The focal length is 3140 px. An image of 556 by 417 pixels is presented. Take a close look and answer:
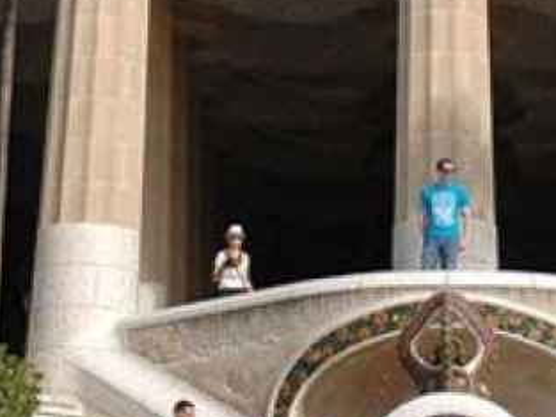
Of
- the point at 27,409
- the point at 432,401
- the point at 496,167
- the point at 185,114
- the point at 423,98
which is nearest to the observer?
the point at 432,401

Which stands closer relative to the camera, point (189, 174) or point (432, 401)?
point (432, 401)

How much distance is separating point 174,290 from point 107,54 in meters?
5.82

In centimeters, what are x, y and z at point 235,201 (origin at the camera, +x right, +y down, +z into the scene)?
(-81, -14, 5987)

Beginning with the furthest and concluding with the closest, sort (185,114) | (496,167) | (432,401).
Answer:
(496,167) → (185,114) → (432,401)

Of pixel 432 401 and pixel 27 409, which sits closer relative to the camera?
pixel 432 401

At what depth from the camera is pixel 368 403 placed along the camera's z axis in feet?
120

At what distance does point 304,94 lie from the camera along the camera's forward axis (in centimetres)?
5494

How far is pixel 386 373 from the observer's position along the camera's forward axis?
36.4m

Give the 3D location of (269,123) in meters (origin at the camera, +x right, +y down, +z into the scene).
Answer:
(-0.16, -1.52, 56.20)

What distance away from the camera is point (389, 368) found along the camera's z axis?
3626cm

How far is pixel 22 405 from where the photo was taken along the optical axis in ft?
108

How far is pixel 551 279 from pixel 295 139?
20.2m

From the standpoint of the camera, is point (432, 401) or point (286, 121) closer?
point (432, 401)

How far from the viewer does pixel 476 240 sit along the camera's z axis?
134 ft

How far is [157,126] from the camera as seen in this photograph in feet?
150

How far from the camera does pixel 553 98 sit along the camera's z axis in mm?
55023

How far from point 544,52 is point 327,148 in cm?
718

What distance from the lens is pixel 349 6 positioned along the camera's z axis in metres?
49.8

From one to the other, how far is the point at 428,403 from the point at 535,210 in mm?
34717

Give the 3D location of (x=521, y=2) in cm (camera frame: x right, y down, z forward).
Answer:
(382, -323, 4915)

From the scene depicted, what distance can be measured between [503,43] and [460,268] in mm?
12051

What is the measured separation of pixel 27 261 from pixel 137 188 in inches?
769
